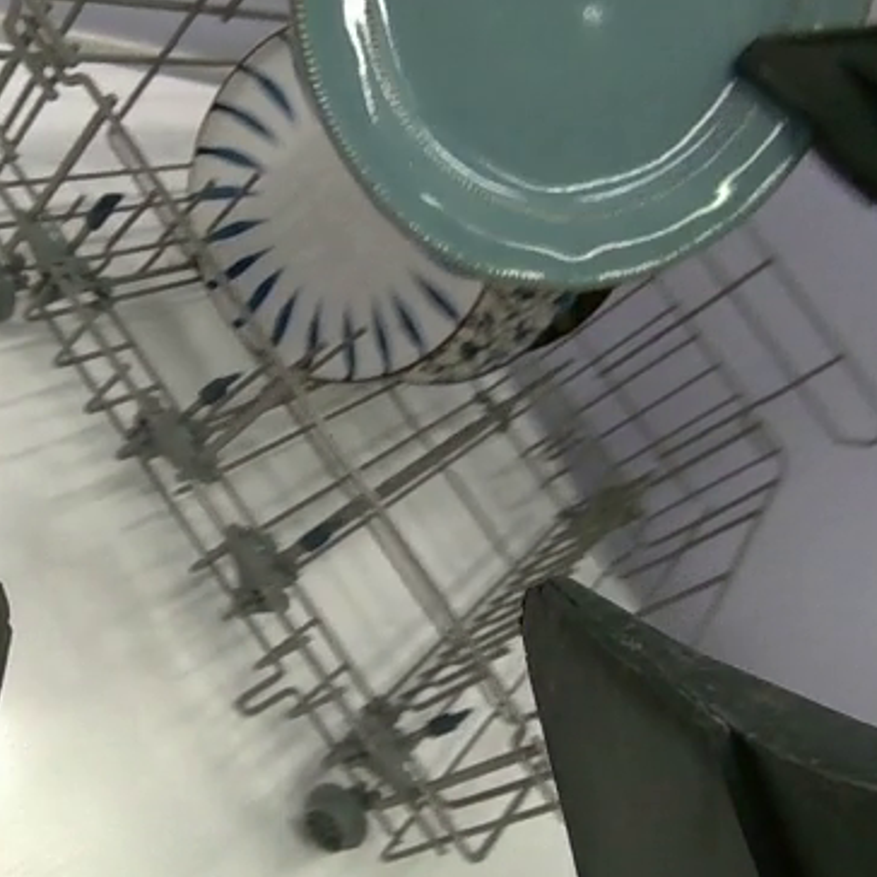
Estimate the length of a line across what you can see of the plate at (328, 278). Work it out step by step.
Actual size ≈ 23.0 cm
Edge pixels: (203, 127), (471, 377)
Apparent size = √((471 - 203)² + (377 - 127)²) = 367 px
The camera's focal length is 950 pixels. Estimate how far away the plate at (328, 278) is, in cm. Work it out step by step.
Depth = focal length · actual size / apparent size = 950 · 23.0 / 367 = 59.5 cm
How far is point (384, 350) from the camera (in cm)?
54.7
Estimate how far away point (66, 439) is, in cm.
50.5
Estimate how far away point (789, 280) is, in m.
0.76
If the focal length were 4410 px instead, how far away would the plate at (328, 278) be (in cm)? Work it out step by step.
Depth = focal length · actual size / apparent size = 4410 · 23.0 / 367 = 276.4 cm
